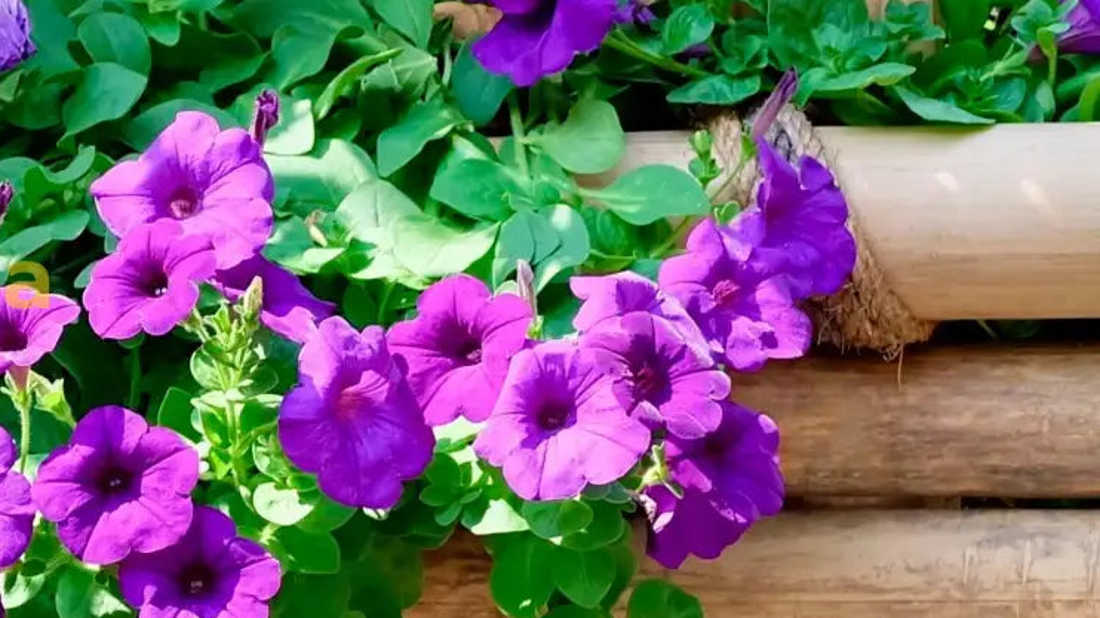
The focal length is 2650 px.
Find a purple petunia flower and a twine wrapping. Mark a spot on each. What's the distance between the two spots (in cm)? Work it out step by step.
Purple petunia flower: pixel (355, 418), depth ≈ 86.6 cm
Twine wrapping: pixel (866, 285), depth ≈ 96.6 cm
Gap across the image ≈ 19.2 cm
Depth gap = 96.6 − 86.6 = 10.0 cm
Total distance = √(gap across the image² + depth gap²) = √(19.2² + 10.0²) = 21.6 cm
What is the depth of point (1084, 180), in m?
0.956
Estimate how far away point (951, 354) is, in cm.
100.3
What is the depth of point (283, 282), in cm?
91.6
